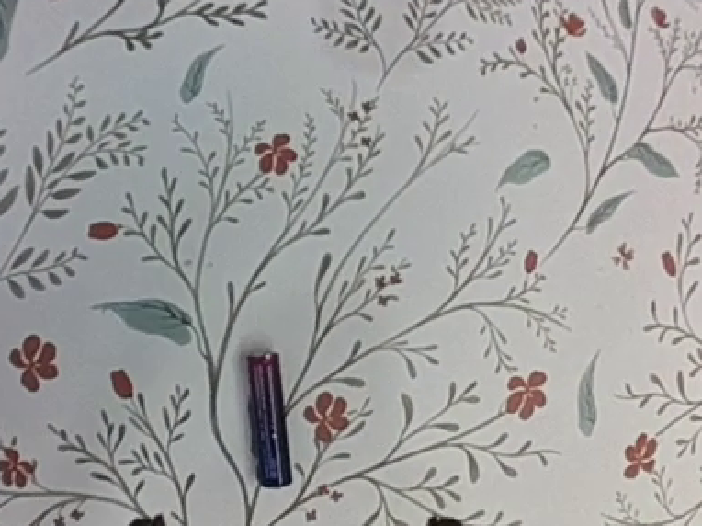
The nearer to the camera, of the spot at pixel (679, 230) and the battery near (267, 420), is the battery near (267, 420).
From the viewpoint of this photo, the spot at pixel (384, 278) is 8 inches away.
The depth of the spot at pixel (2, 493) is 7 inches.
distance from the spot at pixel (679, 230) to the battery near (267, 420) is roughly 7 inches
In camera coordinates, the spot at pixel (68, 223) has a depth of 7 inches.
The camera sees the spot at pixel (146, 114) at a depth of 8 inches.
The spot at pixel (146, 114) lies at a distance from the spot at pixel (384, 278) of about 4 inches.
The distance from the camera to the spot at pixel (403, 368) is 8 inches.
